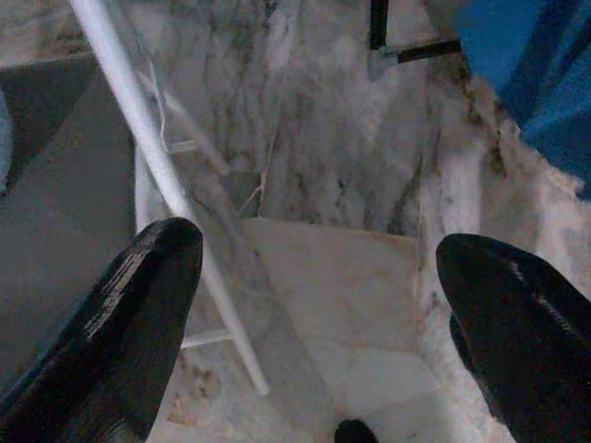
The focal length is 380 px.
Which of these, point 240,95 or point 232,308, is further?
point 240,95

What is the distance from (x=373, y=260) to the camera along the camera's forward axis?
688 mm

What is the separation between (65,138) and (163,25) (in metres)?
0.66

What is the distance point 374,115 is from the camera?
2.535ft

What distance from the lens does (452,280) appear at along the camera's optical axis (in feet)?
0.31

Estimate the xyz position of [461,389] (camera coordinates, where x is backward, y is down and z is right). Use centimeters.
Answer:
(-62.2, 28.0, 27.0)

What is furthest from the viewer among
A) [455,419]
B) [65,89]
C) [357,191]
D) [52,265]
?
[357,191]

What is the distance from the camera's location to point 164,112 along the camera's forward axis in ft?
0.98

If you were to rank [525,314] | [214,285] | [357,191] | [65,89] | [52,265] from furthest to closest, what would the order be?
[357,191] > [214,285] > [65,89] > [52,265] > [525,314]

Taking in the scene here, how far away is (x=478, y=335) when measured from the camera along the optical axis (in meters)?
0.08

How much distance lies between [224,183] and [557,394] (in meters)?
0.71

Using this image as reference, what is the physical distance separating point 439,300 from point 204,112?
23.34 inches

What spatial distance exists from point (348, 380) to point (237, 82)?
0.63 meters

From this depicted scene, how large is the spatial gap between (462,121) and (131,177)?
67.2 centimetres

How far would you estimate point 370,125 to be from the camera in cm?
76.6

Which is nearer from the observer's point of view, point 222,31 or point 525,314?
point 525,314

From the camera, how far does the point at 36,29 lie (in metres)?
0.87

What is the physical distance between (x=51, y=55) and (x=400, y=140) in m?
0.80

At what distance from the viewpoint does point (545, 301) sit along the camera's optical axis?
2.58 inches

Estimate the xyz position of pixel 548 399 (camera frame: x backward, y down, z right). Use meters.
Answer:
(-0.062, 0.030, 0.042)

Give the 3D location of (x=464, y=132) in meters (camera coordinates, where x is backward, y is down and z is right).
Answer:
(-0.755, -0.178, 0.334)

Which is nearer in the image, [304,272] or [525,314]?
[525,314]

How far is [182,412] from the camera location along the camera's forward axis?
624 mm
